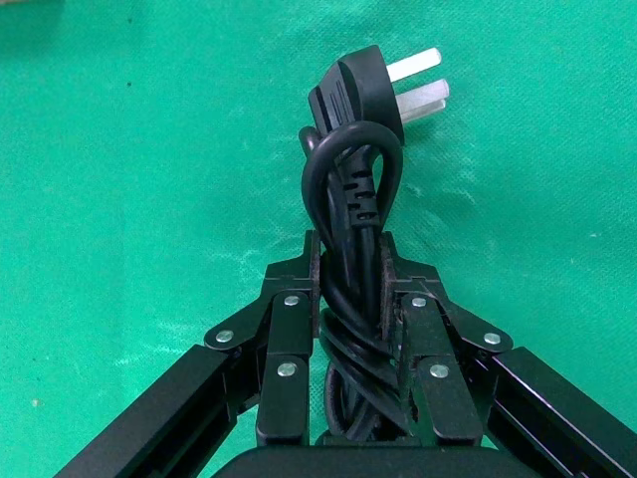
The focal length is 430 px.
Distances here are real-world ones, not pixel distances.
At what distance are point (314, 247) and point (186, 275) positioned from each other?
73mm

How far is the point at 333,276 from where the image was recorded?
0.501 feet

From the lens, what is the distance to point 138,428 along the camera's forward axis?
84mm

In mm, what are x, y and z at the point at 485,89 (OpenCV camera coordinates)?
(64, -57, 165)

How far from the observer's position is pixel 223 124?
0.186 m

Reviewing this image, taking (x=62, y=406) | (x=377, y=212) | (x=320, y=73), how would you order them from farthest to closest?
(x=62, y=406)
(x=320, y=73)
(x=377, y=212)

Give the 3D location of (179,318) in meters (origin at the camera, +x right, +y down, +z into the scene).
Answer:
(-0.064, 0.036, 0.199)

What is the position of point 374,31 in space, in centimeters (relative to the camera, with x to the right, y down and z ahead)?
(2.2, -8.2, 17.1)

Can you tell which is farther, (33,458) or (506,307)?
(33,458)

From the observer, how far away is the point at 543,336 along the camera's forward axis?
0.168 m

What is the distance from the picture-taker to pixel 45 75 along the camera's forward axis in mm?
201

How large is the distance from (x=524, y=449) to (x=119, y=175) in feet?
0.615

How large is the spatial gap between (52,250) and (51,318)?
34mm

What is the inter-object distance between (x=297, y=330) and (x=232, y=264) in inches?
3.47

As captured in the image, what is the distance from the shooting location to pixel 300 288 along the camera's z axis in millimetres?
132

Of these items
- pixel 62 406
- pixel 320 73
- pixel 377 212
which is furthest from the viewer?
pixel 62 406

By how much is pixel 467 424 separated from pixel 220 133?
150mm

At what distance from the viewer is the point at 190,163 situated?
191 millimetres

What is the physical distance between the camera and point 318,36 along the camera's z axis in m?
0.175

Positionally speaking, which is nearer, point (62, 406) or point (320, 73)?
point (320, 73)

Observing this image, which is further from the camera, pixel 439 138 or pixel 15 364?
pixel 15 364

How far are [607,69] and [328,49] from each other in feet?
0.342

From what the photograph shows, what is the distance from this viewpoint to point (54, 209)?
207mm
